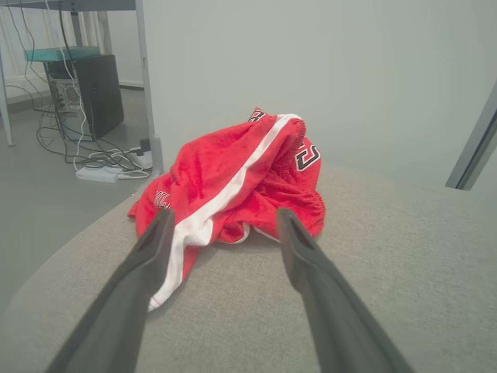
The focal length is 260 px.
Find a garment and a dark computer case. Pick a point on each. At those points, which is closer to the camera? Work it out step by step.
Garment: pixel (244, 172), depth ≈ 27.8 cm
Dark computer case: pixel (92, 70), depth ≈ 146.6 cm
Compare the depths: 27.8 < 146.6
Answer: garment
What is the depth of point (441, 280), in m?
0.239
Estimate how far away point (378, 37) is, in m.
0.601
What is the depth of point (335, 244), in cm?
27.9
